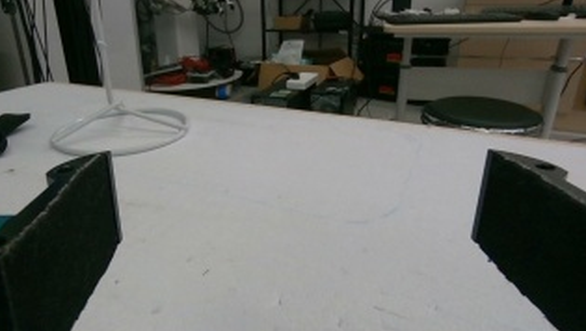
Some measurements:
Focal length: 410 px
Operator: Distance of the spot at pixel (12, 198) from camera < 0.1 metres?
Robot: no
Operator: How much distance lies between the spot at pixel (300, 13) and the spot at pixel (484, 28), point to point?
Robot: Somewhere around 2.14 metres.
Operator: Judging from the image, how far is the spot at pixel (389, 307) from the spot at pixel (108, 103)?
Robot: ~0.42 metres
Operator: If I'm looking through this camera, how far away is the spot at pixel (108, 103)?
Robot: Roughly 0.47 metres from the viewpoint.
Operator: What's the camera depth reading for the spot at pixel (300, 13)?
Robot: Somewhere near 3.21 metres.
